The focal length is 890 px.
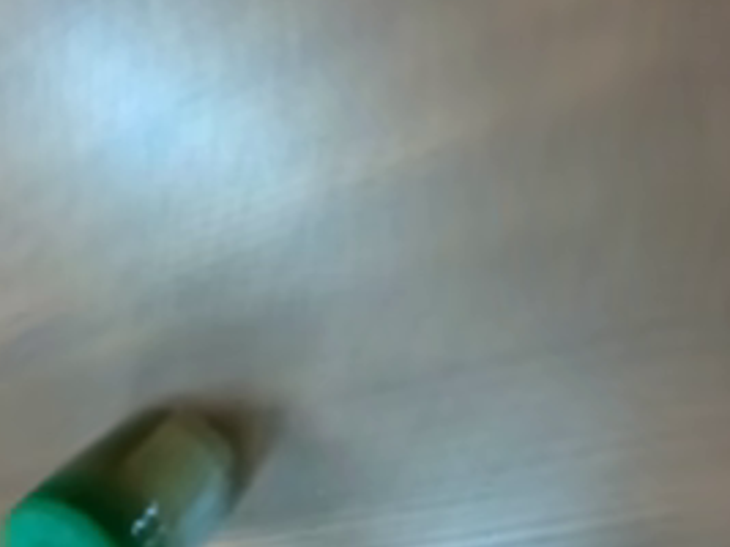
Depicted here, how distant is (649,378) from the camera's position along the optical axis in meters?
0.309

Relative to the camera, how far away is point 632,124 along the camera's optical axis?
0.284 metres

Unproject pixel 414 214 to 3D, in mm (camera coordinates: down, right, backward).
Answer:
(-21, 17, -322)

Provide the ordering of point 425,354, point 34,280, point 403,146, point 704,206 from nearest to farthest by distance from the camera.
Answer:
point 704,206 → point 403,146 → point 425,354 → point 34,280

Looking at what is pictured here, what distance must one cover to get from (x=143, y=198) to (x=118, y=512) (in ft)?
0.416

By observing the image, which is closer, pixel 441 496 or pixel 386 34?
pixel 386 34

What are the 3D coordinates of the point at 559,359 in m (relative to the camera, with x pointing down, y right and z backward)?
(0.031, 0.068, -0.320)

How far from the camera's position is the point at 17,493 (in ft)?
1.511

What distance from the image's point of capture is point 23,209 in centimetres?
39.3

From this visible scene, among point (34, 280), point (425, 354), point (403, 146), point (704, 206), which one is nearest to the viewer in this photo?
point (704, 206)

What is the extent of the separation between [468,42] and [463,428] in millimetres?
144

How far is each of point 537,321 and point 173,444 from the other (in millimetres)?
160

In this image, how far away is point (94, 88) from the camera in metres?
0.357

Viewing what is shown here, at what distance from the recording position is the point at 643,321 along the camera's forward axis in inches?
11.95

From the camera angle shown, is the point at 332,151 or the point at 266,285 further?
the point at 266,285

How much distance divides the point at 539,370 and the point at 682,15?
0.420 ft

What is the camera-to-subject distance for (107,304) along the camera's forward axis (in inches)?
15.47

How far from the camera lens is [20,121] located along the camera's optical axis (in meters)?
0.377

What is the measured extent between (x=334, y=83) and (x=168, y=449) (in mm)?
165

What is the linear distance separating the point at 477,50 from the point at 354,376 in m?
0.135

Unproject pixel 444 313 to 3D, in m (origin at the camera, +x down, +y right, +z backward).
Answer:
(0.015, 0.029, -0.330)

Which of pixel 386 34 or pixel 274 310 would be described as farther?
pixel 274 310

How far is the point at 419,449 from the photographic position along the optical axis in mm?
355
